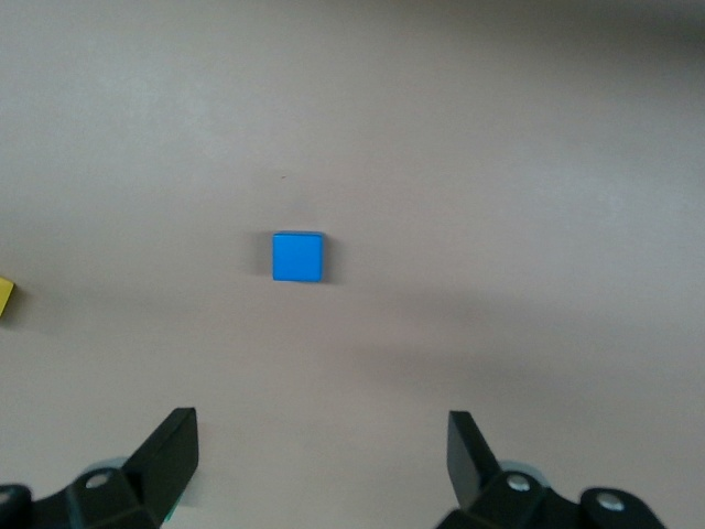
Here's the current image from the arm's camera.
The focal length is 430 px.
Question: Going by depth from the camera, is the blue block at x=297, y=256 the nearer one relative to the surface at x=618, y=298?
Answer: Yes.

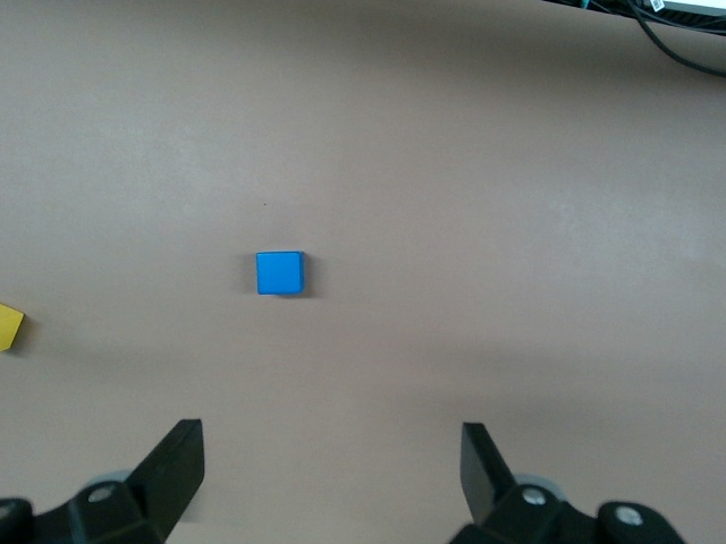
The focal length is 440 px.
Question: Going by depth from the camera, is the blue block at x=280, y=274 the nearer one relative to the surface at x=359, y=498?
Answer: Yes.

